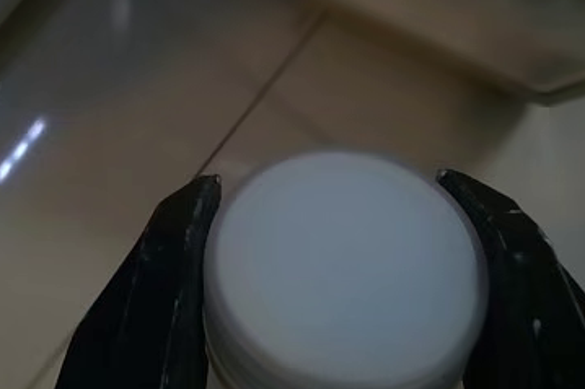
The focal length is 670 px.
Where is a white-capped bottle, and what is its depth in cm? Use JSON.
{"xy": [341, 279], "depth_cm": 7.8}
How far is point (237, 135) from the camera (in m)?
0.75
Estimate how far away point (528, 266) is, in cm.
7.8
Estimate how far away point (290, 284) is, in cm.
7.8
